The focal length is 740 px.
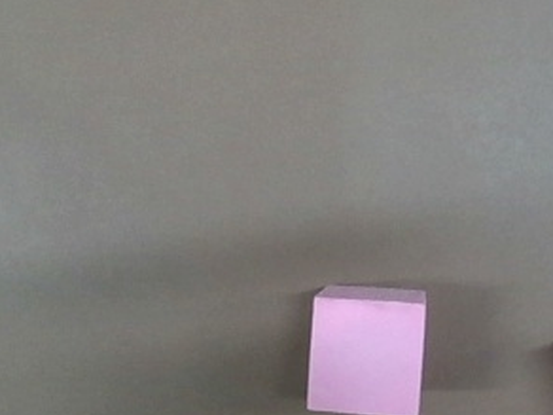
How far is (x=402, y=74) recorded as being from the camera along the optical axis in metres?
0.434

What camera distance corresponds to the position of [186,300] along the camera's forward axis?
472 mm

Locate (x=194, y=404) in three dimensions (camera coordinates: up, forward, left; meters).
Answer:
(-0.125, 0.474, 0.051)

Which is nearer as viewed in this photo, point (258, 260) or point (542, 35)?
point (542, 35)

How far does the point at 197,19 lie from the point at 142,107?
6.5cm

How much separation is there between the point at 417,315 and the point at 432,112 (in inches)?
4.94

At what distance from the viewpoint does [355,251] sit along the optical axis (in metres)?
0.446

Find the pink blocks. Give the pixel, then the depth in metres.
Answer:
(368,351), 0.387 metres

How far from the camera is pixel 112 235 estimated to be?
1.579 ft

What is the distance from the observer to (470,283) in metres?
0.431

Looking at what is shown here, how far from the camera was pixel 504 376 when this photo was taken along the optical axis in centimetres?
42.9

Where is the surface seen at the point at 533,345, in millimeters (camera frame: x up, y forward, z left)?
(-82, 424, -153)

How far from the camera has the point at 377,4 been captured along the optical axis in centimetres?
43.6

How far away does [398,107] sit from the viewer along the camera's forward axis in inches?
17.15

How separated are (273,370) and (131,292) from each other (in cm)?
10.4

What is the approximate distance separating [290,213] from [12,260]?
0.619 ft

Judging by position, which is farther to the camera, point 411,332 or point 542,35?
point 542,35

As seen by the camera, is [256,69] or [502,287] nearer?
[502,287]
